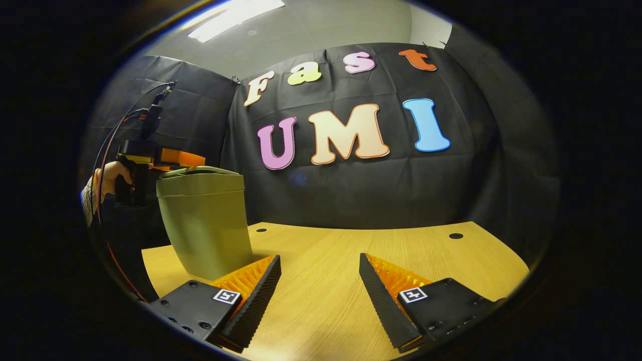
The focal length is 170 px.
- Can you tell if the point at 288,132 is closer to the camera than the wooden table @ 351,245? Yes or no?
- No.
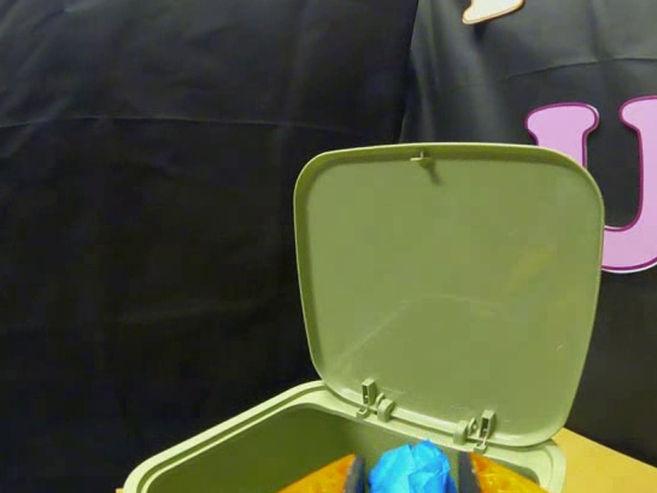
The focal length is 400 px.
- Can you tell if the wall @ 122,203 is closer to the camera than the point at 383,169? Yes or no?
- No.
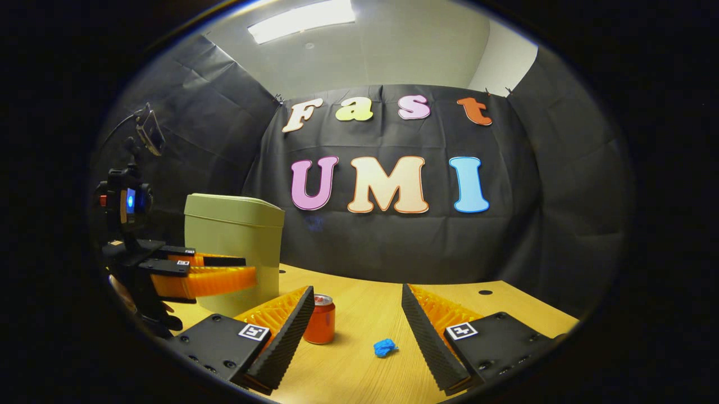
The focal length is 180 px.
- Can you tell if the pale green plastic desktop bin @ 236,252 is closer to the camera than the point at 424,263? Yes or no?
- Yes.
